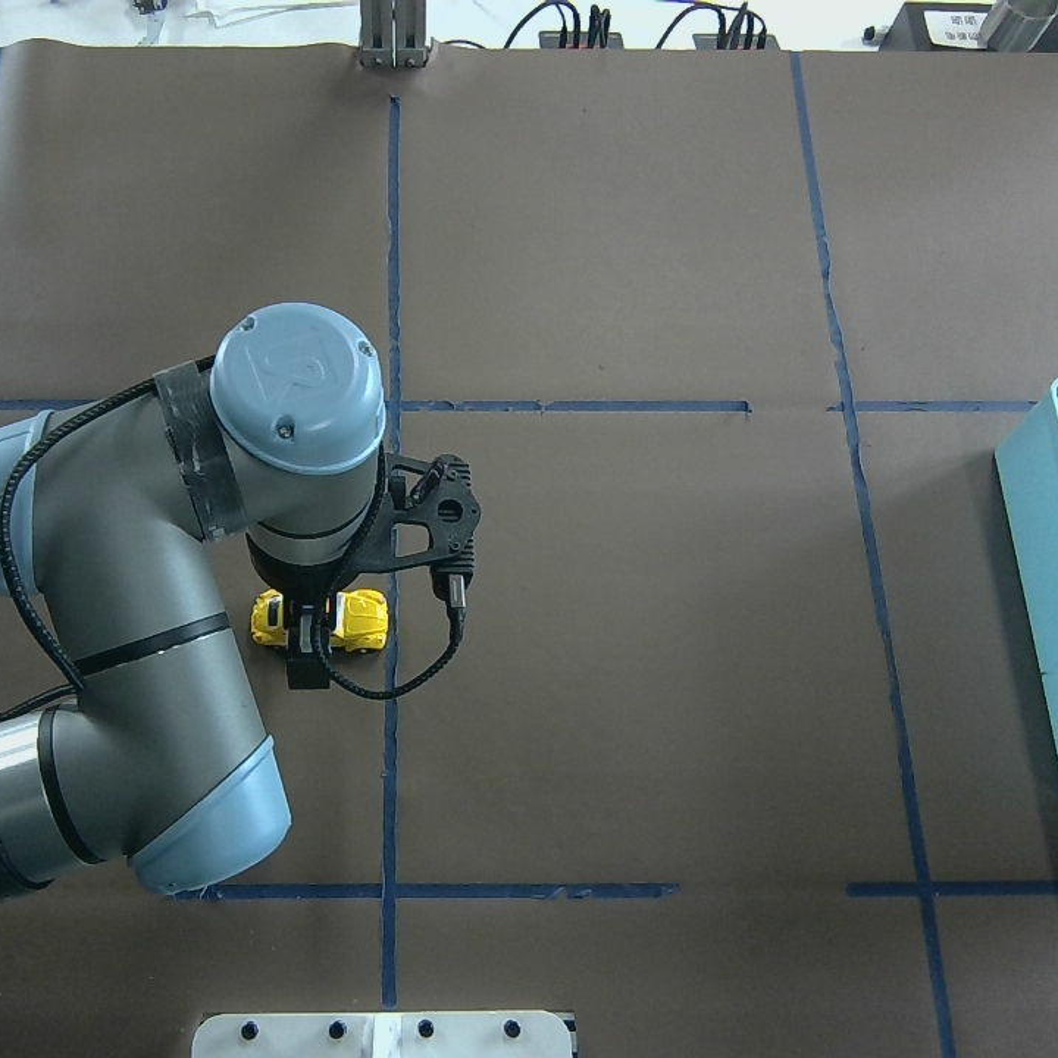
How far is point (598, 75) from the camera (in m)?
1.034
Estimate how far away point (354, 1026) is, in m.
0.710
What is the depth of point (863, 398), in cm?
90.2
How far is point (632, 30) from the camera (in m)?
1.187
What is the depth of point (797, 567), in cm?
85.1
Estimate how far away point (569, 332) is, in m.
0.927
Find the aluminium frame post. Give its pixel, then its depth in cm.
(376, 25), 98.7 cm
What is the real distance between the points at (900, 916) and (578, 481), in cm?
40.9
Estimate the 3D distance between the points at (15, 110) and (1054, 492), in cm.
98.2
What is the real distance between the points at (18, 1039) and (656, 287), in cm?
79.5
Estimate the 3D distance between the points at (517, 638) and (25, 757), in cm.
45.5
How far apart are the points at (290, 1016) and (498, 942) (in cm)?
15.5
